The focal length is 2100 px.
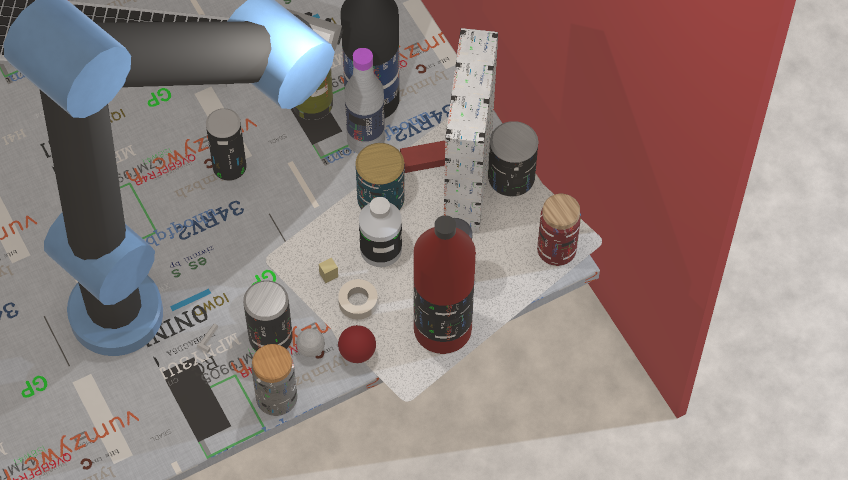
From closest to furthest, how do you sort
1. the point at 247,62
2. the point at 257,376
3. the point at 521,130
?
the point at 247,62 < the point at 257,376 < the point at 521,130

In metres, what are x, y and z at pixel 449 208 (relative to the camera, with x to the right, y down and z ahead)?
(0.039, -0.048, 3.189)

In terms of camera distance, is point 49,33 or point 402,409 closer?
point 49,33

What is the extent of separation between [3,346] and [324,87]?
0.633 m

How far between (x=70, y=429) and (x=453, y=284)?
2.011ft

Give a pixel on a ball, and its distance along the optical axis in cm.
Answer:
[310, 342], 310.6 cm

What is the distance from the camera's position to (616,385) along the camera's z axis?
12.993 feet

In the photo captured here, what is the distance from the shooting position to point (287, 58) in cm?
275.5

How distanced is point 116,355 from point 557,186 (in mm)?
1144

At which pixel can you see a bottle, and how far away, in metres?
(364, 103), 3.191 metres

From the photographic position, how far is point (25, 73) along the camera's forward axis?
8.515 feet

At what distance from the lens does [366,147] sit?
3.192 m

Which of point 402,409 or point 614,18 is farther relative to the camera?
point 402,409

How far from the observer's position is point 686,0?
307.0 cm

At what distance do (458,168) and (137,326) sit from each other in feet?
1.748

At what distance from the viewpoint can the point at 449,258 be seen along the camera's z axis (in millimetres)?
2921

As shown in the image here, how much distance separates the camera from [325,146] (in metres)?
3.323

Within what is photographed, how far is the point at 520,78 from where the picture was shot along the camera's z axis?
12.833 ft

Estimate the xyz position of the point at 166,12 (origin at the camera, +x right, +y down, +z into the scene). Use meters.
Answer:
(-0.421, -0.372, 3.433)
